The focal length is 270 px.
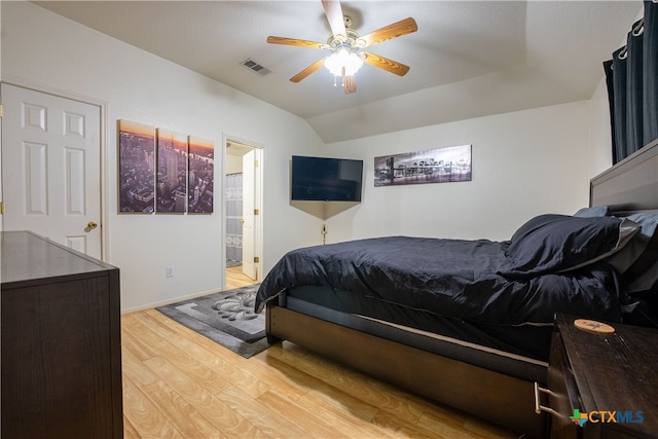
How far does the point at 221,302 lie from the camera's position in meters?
3.06

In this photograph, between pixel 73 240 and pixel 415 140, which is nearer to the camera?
pixel 73 240

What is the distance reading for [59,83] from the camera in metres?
2.34

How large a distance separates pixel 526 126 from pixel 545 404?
3.37m

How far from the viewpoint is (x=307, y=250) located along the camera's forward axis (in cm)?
208

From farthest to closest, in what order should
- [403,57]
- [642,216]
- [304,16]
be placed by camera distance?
[403,57]
[304,16]
[642,216]

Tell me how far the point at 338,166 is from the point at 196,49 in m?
2.53

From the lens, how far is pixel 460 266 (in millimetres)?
1595

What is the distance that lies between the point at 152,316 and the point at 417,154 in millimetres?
3950

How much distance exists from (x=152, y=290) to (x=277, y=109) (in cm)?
301

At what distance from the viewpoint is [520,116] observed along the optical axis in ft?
11.1

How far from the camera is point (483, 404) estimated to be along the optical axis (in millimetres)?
1308

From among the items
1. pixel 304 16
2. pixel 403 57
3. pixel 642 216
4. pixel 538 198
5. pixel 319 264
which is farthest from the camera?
pixel 538 198

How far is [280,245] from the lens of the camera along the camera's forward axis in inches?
173

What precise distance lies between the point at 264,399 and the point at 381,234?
333 centimetres

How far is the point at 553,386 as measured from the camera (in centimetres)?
89

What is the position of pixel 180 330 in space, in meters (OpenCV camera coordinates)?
(-1.31, 0.98, 2.39)

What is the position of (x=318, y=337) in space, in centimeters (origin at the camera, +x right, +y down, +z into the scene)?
(-7, 81, 186)

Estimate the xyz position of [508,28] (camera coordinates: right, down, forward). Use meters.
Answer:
(1.54, -1.64, 2.32)

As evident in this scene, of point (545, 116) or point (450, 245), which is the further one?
point (545, 116)

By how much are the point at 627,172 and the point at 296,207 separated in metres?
3.83

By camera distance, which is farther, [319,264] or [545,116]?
[545,116]

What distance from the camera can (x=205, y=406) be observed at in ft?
4.89
